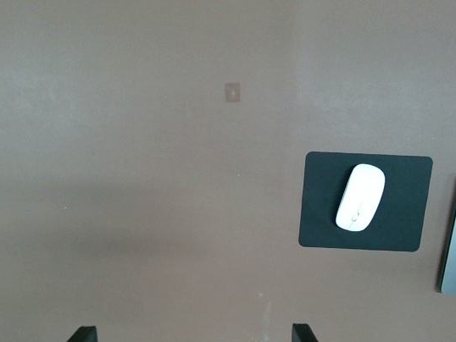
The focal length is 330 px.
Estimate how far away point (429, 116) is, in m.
0.52
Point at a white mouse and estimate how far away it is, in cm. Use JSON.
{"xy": [362, 195], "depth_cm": 52.3}
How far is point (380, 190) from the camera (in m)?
0.52
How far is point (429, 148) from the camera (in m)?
0.53
